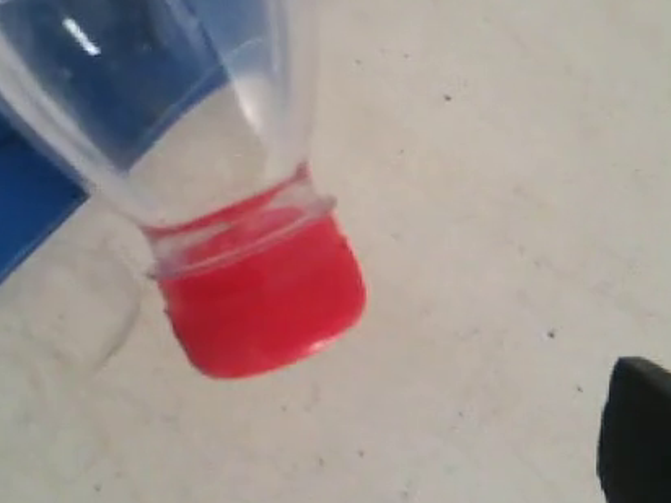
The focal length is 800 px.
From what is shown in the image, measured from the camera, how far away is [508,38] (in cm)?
18.3

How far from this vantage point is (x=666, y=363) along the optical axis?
0.191m

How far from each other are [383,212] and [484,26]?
4.9cm

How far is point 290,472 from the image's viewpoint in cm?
17.2

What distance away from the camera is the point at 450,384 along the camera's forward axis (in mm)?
180

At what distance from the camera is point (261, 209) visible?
0.121m

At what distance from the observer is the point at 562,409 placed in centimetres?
18.6

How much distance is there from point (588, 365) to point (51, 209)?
121mm

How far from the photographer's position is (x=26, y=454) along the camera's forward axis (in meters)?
0.161

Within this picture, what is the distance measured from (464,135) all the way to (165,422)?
0.295 ft

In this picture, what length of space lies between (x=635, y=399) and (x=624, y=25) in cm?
10.8

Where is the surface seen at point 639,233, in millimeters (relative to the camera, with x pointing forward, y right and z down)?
(190, 70, -4)

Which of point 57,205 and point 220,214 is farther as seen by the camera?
point 57,205

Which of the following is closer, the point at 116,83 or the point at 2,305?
the point at 116,83

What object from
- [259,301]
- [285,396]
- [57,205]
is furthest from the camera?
[285,396]

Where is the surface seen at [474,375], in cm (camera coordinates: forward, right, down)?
(18.1, 3.1, 2.7)

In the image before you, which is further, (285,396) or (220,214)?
(285,396)

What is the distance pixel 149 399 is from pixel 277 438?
0.028 m

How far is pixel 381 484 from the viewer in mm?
177

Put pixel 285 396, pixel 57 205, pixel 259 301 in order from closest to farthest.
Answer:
pixel 259 301
pixel 57 205
pixel 285 396

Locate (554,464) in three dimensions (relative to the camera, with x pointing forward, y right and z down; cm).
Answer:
(18.5, 4.8, 4.7)

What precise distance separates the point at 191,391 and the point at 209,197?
0.057m

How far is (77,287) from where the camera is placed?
0.163m
